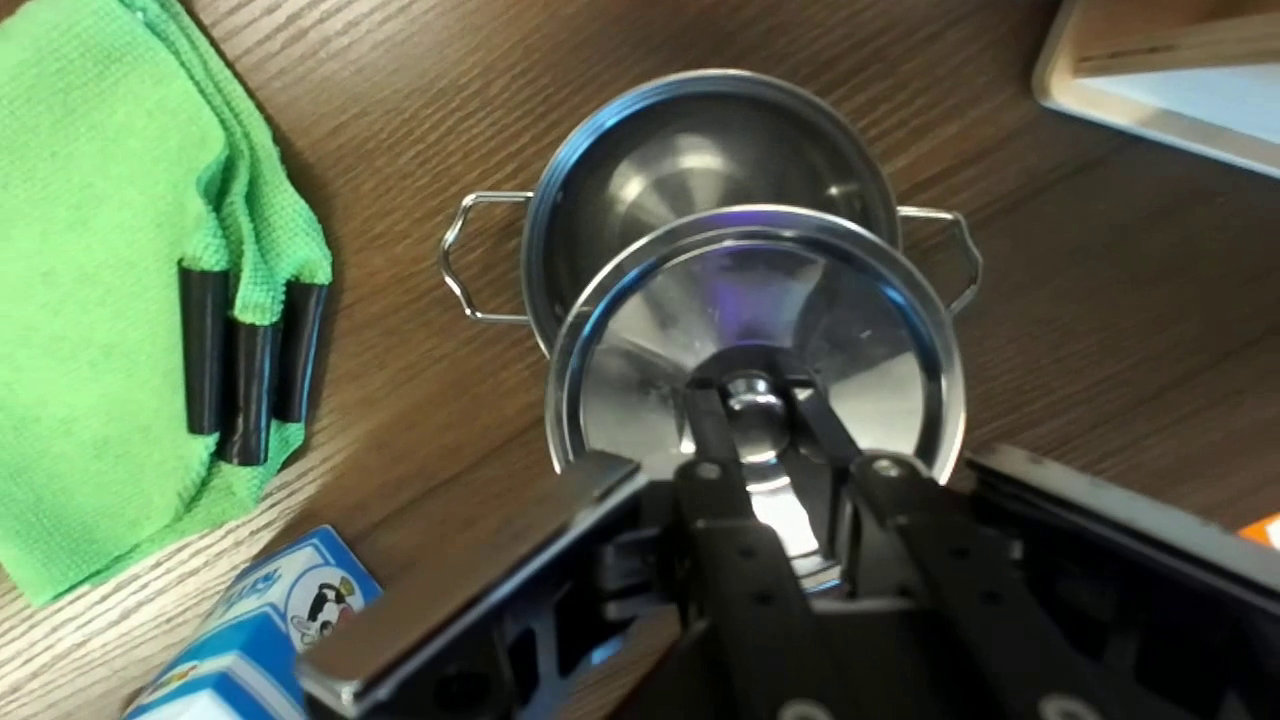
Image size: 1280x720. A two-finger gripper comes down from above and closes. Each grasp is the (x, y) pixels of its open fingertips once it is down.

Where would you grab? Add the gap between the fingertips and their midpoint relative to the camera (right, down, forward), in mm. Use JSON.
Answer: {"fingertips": [[166, 346], [309, 394]], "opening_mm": 45, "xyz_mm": [-123, 3, 225]}

